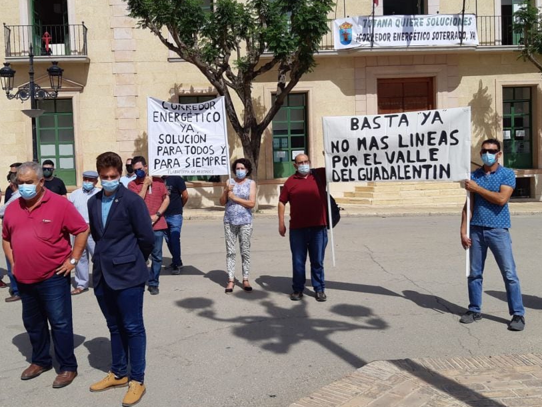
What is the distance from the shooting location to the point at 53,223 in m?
4.45

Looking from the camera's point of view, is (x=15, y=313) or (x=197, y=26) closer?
(x=15, y=313)

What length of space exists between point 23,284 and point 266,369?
2.14 metres

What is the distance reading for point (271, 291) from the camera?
7.45m

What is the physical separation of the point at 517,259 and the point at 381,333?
4749 mm

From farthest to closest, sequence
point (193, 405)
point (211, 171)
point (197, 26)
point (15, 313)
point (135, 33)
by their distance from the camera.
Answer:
point (135, 33) → point (197, 26) → point (211, 171) → point (15, 313) → point (193, 405)

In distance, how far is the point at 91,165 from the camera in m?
19.1

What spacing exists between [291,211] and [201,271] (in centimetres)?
261

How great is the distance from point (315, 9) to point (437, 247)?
766 centimetres

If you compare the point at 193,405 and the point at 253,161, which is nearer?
the point at 193,405

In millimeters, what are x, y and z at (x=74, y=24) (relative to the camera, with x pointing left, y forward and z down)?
(6790, 18401, -6178)

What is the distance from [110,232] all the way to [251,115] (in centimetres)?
1277

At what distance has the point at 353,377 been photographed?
4.48 m

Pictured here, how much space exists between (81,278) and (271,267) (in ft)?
9.96

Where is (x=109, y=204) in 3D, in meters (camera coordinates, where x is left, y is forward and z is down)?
(1.30, 4.35, 0.01)

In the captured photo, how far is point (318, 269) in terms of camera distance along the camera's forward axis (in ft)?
22.6

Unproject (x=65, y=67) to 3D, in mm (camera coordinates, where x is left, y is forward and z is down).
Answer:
(7155, 18560, -4731)

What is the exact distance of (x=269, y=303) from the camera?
6.84m

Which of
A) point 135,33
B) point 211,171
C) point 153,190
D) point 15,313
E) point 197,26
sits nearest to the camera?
point 15,313

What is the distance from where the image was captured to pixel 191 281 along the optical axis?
8.05m

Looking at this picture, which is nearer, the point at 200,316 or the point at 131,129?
the point at 200,316

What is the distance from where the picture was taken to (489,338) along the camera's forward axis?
5.48 m

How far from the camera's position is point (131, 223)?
4293 millimetres
